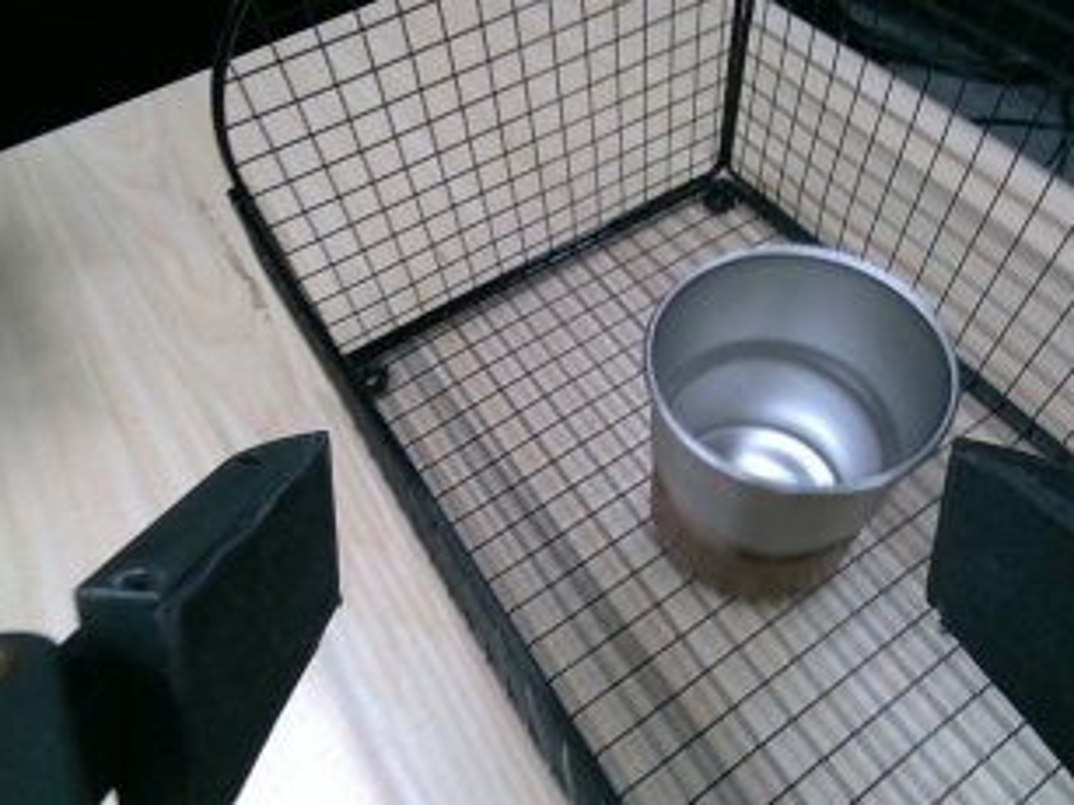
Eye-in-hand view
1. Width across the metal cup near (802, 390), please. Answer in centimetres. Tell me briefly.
Width-wise, the metal cup near (802, 390) comes in at 7.6 centimetres.
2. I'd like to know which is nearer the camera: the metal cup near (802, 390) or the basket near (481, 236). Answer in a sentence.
Comparing how far the metal cup near (802, 390) and the basket near (481, 236) are from the camera, the nearer is the metal cup.
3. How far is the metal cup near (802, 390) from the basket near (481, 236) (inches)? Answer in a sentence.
The distance of the metal cup near (802, 390) from the basket near (481, 236) is about 6.9 inches.
